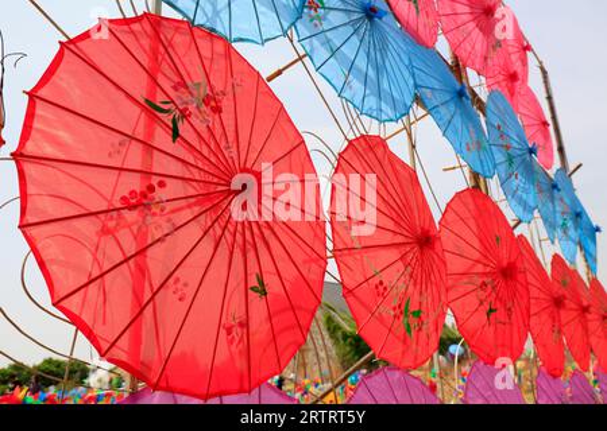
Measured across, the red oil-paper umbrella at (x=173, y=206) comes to 0.9 metres.
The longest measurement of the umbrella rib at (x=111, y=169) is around 0.4 metres.
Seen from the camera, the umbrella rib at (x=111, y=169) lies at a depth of 1.7 metres.
